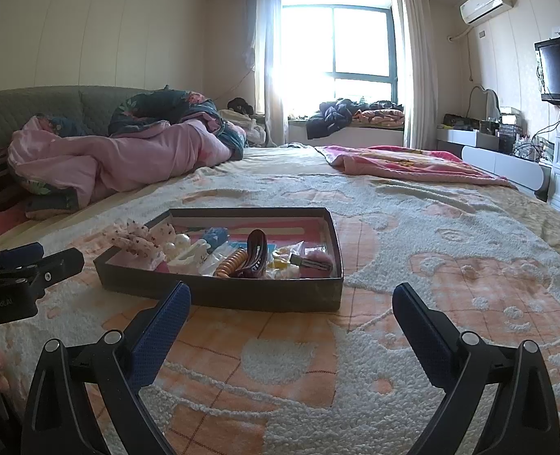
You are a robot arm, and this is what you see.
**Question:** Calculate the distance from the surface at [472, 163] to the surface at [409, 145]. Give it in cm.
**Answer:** It's about 85.8 cm.

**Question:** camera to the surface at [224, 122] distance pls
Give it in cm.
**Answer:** Looks like 129.8 cm.

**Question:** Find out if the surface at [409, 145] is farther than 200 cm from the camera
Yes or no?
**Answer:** Yes.

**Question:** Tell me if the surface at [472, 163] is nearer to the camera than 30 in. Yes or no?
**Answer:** No.

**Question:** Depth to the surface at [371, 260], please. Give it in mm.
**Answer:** It's roughly 323 mm from the lens.

